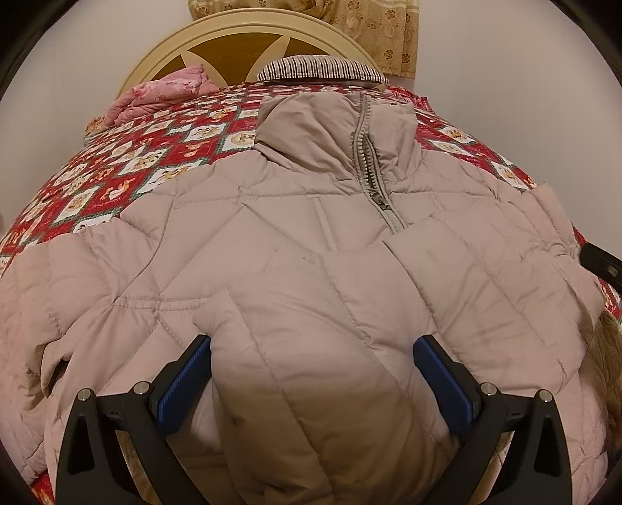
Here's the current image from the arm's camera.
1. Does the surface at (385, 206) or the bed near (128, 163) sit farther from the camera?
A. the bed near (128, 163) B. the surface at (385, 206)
A.
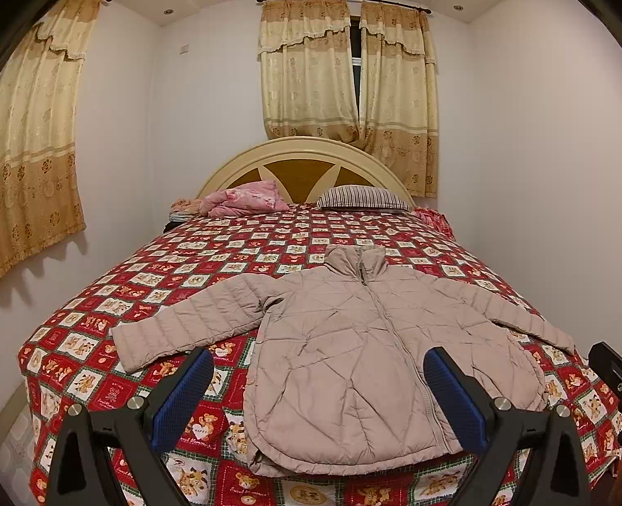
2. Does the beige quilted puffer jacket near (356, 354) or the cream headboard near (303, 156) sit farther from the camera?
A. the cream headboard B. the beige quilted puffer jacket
A.
